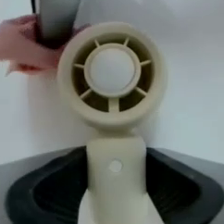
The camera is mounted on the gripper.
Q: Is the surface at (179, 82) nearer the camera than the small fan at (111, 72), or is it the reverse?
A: Should be the small fan at (111, 72).
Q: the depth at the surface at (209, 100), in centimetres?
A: Approximately 11.2 cm.
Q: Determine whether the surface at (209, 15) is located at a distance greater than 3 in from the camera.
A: Yes
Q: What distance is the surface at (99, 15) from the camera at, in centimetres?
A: The surface at (99, 15) sits about 12.3 cm away.
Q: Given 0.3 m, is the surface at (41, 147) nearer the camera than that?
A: Yes
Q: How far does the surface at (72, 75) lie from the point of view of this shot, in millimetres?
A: I'd say 76 mm.
